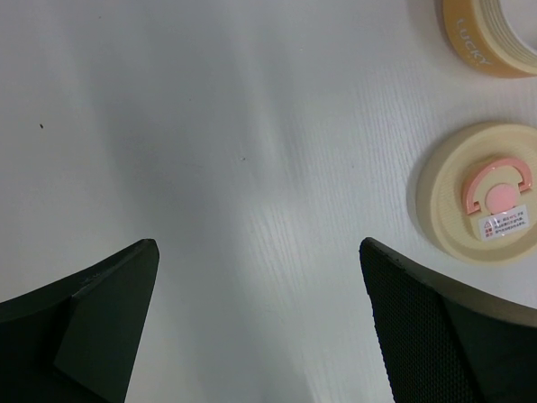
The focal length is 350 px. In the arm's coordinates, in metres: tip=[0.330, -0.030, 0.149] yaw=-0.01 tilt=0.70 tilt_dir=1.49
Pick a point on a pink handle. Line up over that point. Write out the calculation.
Pink handle: at (471, 206)
Spot straight below the gripper: (248, 198)
Error right in the image ≈ 0.172 m
Error up in the image ≈ -0.007 m
Image right, in the arm's axes = (cos(yaw), sin(yaw)) = (cos(-0.01), sin(-0.01)) = (1.000, -0.010)
Image up, in the arm's axes = (-sin(yaw), cos(yaw)) = (0.010, 1.000)
Move = error right × image right + error up × image up = 0.172 × (1.000, -0.010) + (-0.007) × (0.010, 1.000) = (0.172, -0.009) m
Target = tip + move = (0.330, -0.030) + (0.172, -0.009) = (0.502, -0.039) m
Distance to move = √(0.172² + (-0.009)²) = 0.172 m
Lined up before the move (within 0.02 m)? 0.172 ≥ 0.02, so no
